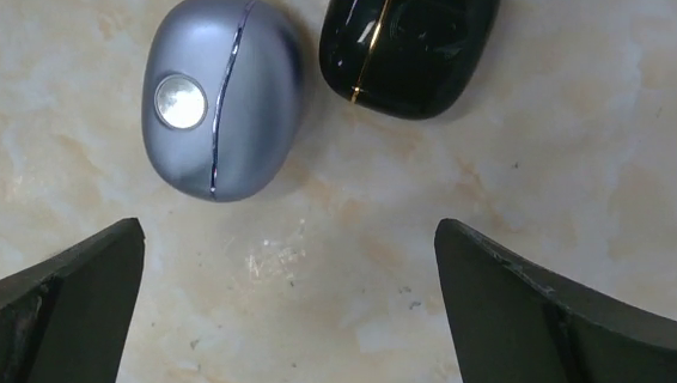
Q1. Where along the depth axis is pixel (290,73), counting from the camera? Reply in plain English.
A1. The distance from the camera to pixel (290,73) is 144 mm.

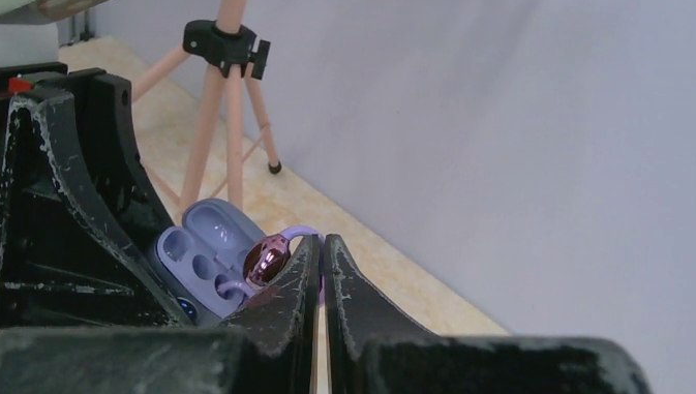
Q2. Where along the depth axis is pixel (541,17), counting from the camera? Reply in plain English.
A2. The distance from the camera to pixel (541,17) is 446 mm.

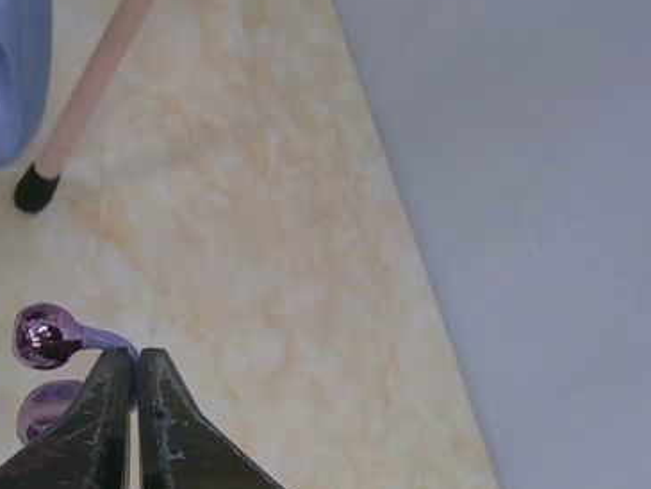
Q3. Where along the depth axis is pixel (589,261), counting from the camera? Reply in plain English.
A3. The distance from the camera to pixel (589,261) is 538 mm.

